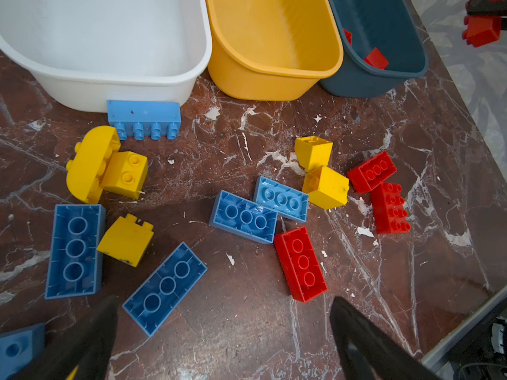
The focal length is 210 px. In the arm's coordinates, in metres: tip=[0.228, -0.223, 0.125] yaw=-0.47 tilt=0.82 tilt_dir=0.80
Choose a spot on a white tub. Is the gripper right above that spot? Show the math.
White tub: at (117, 89)
Spot straight below the gripper: (187, 289)
Gap right in the picture ≈ -0.069 m
Gap up in the picture ≈ 0.148 m
Picture right, in the arm's axes = (cos(yaw), sin(yaw)) = (cos(-0.47), sin(-0.47)) = (0.892, -0.453)
Picture up, in the arm's axes = (-sin(yaw), cos(yaw)) = (0.453, 0.892)
Move = gap right * picture right + gap up * picture up = -0.069 * (0.892, -0.453) + 0.148 * (0.453, 0.892) = (0.005, 0.163) m
New position = tip + move = (0.228, -0.223) + (0.005, 0.163) = (0.233, -0.060) m
Distance to move = sqrt(0.005^2 + 0.163^2) = 0.163 m
Lined up (within 0.02 m)? 0.163 >= 0.02, so no
